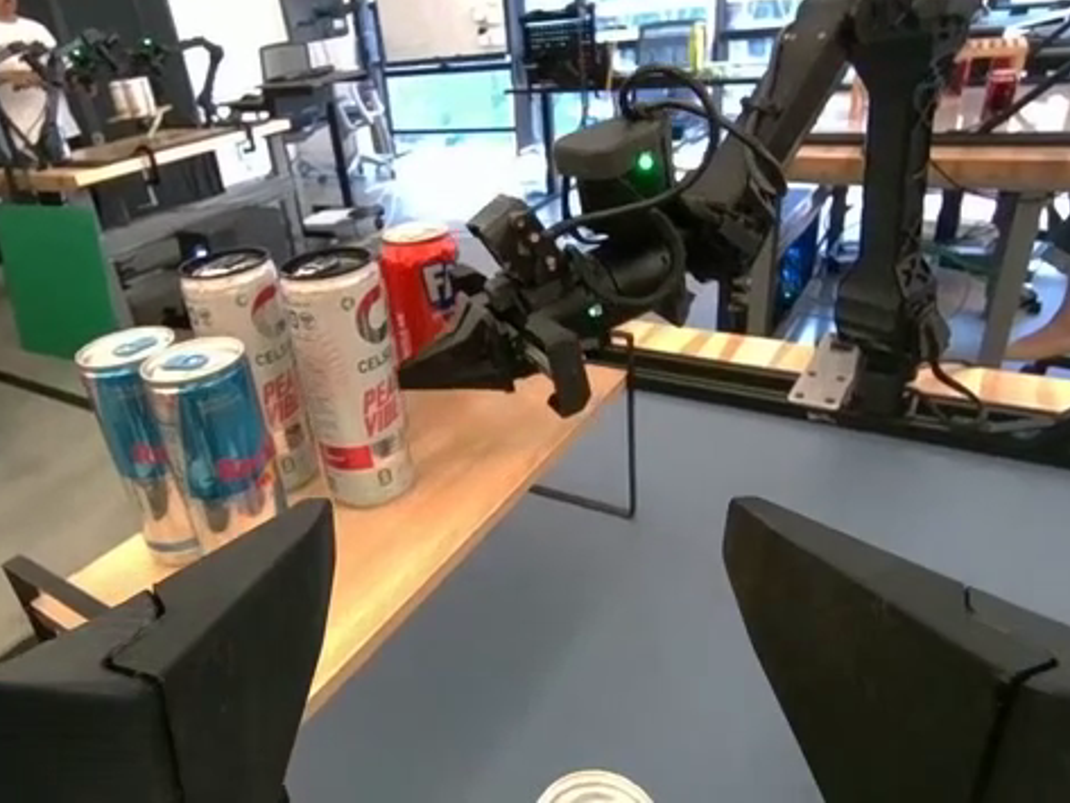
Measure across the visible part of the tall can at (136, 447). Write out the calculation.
Physical size: about 12.6 cm
Endpoints: (122, 332), (150, 550)
Size in the image = sqrt((150 - 122)^2 + (550 - 332)^2) = 220 px
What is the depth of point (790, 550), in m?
0.088
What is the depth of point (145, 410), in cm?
35.9
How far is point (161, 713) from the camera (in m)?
0.059
